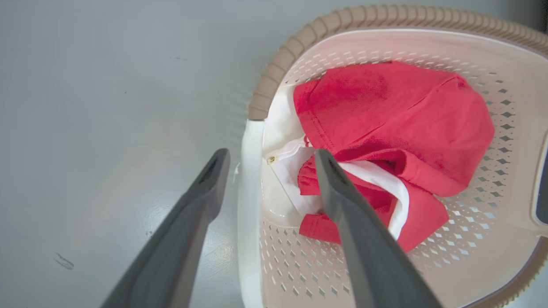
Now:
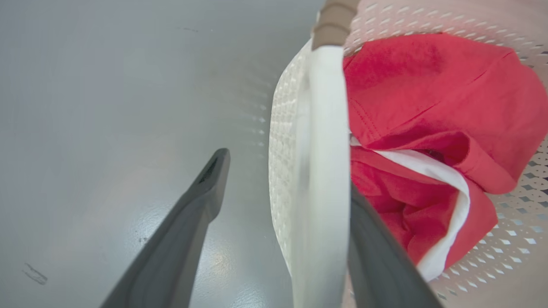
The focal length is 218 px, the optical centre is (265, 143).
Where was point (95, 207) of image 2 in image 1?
[109, 206]
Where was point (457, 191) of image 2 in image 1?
[395, 197]
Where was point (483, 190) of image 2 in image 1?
[432, 194]
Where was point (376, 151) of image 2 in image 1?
[331, 162]
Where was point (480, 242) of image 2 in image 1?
[437, 235]
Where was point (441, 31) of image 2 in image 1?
[391, 60]
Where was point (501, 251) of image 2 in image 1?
[453, 244]
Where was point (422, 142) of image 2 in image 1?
[370, 156]
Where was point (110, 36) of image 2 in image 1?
[113, 66]
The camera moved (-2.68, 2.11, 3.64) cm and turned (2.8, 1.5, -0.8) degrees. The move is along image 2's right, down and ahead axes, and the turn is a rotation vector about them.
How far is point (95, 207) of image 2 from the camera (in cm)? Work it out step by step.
In image 1: (109, 206)
Lens distortion: small
With the camera's turn undone = (109, 206) rotated by (-2.8, -1.5, 0.8) degrees = (97, 217)
Disparity in y = 217 - 207 = 10 px
Pixels from centre = 217 - 143 = 74 px
Depth = (focal length * move down - pixels from centre * move ahead) / disparity = (218 * 2.11 - 74 * 3.64) / 10 = (459.98 - 269.36) / 10 = 190.62 / 10 = 19.1 cm
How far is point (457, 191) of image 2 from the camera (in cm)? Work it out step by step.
In image 1: (395, 197)
Lens distortion: too large to triangulate
Estimated depth ~ 13.6 cm
